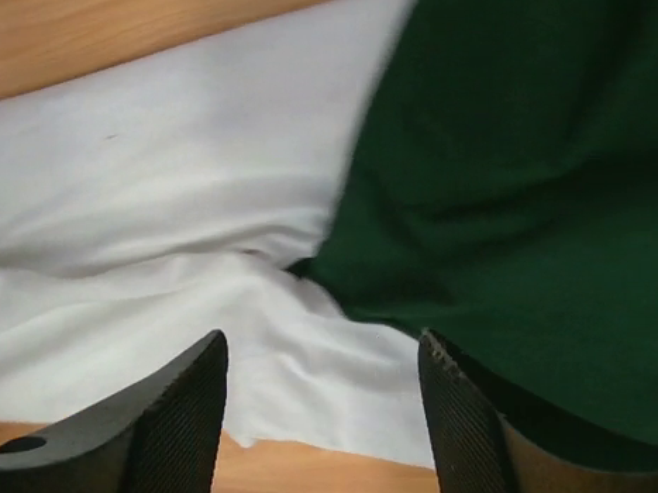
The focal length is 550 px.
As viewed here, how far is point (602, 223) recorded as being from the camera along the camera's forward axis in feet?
0.656

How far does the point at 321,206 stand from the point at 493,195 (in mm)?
73

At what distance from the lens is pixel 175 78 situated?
22.8 centimetres

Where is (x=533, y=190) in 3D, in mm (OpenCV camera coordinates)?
(75, -20, 201)

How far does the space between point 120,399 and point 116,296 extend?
20.6cm

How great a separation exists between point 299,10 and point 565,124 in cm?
10.6

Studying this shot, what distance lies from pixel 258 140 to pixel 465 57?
88mm

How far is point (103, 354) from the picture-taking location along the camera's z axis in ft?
1.032

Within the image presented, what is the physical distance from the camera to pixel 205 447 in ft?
0.384

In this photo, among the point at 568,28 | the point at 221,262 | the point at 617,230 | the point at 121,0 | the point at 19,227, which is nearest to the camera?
the point at 568,28

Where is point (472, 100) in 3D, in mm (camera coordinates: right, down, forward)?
(51, -52, 196)

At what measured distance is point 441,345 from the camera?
0.126 meters

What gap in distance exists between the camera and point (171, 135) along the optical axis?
0.782ft

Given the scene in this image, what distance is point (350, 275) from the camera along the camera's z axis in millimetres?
235

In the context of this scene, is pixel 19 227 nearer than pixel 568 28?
No

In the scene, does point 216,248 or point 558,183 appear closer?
point 558,183

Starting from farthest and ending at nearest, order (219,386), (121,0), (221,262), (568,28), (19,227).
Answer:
(19,227) > (221,262) > (121,0) > (568,28) > (219,386)

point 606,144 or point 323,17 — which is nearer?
point 606,144

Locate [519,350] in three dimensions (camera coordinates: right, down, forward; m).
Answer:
(0.083, 0.045, 0.237)

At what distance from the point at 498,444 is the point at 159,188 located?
8.17 inches

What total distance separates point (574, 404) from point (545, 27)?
0.160 meters

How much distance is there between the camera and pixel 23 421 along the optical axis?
361 millimetres

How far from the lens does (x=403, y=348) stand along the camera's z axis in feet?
0.819
